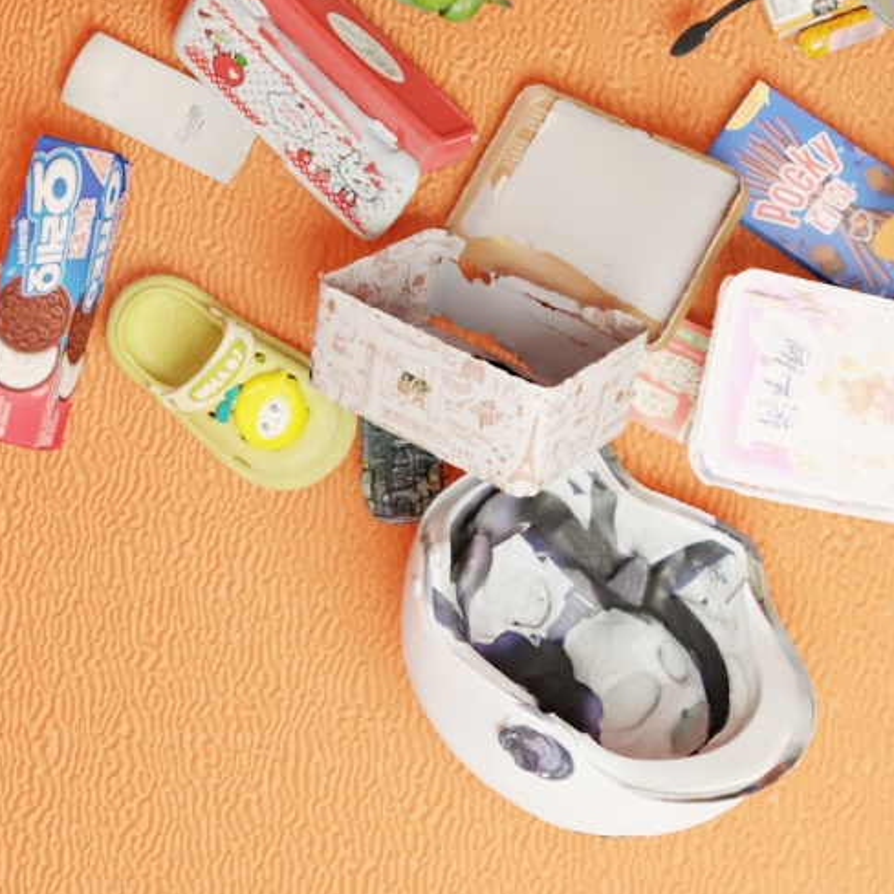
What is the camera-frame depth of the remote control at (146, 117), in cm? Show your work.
Edges: (73, 61), (250, 151)
True span across the view ≈ 13.7 cm
Span in pixels = √((250 - 73)² + (151 - 61)²) = 199 px
Focal length ≈ 1680 px
Depth = focal length × true span / span in pixels = 1680 × 13.7 / 199 = 115.7 cm
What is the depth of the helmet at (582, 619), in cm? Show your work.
Edges: (401, 652), (799, 652)
True span across the view ≈ 24.0 cm
Span in pixels = 799 - 401 = 398 px
Depth = focal length × true span / span in pixels = 1680 × 24.0 / 398 = 101.3 cm
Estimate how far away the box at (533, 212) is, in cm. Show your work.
Edges: (603, 112), (417, 447)
True span across the view ≈ 24.4 cm
Span in pixels = √((603 - 417)² + (447 - 112)²) = 383 px
Depth = focal length × true span / span in pixels = 1680 × 24.4 / 383 = 107.0 cm
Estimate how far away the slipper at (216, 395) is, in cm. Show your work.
Edges: (127, 285), (332, 471)
True span across the view ≈ 18.2 cm
Span in pixels = √((332 - 127)² + (471 - 285)²) = 277 px
Depth = focal length × true span / span in pixels = 1680 × 18.2 / 277 = 110.4 cm
